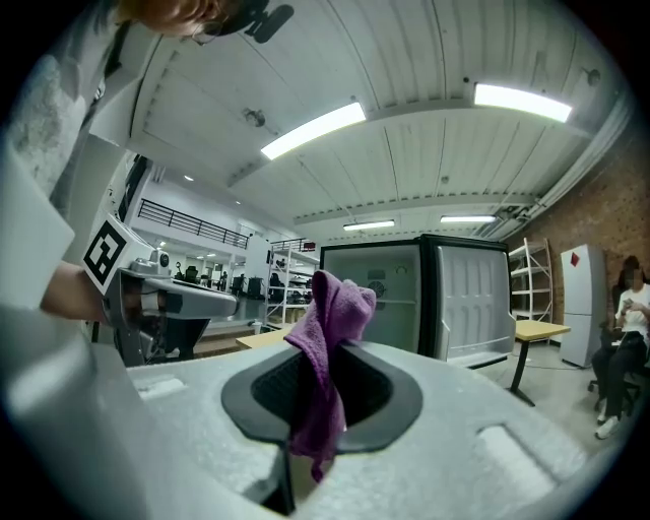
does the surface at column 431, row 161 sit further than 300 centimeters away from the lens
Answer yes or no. No.
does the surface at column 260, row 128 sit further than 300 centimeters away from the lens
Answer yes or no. No.
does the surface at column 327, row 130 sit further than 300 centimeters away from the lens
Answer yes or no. No.
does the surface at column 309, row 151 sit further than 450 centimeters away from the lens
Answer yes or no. No.
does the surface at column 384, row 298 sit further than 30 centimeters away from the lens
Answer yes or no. Yes.
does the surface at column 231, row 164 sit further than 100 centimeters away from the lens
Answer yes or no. Yes.
